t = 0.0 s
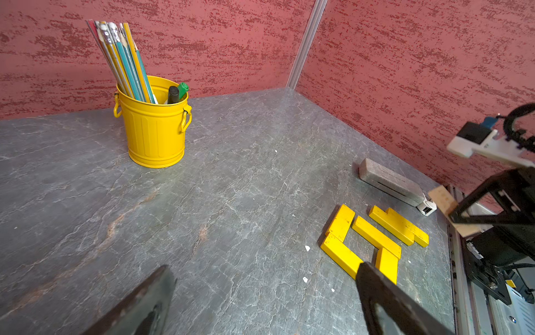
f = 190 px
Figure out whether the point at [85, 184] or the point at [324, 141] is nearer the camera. the point at [85, 184]
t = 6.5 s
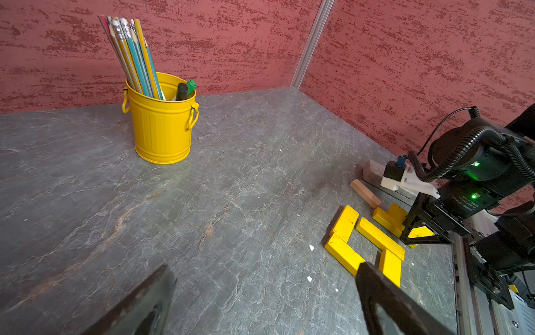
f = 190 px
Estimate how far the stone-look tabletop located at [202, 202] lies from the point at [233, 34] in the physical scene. 46.1 centimeters
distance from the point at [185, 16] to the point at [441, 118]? 82.3 centimeters
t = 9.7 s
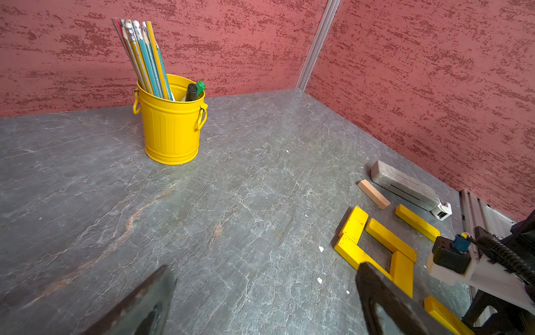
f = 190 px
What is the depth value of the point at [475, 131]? 59.7 centimeters
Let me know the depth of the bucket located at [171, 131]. 29.7 centimeters
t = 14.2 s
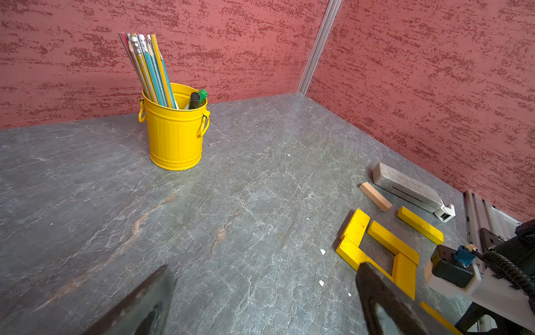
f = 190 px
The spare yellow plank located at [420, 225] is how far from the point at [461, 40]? 55.8 centimeters
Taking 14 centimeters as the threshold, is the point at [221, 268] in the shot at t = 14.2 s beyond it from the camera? yep
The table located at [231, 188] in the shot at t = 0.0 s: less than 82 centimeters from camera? yep
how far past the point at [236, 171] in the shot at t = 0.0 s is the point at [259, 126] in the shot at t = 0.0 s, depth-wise 16.4 centimeters
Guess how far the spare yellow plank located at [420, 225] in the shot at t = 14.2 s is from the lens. 42.0 centimeters
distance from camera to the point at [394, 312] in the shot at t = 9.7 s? 6.9 centimeters
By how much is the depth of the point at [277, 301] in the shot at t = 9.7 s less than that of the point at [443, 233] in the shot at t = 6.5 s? 8.0 centimeters
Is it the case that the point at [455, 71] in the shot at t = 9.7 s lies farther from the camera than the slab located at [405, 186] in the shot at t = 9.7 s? yep
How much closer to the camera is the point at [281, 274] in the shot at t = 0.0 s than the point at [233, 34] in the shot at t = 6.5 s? 25.7 centimeters
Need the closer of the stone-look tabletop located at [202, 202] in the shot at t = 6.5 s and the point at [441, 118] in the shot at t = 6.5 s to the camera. the stone-look tabletop located at [202, 202] in the shot at t = 6.5 s
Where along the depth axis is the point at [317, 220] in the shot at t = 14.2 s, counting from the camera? 36.3 centimeters
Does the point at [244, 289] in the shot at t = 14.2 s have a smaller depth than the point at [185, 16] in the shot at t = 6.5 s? yep
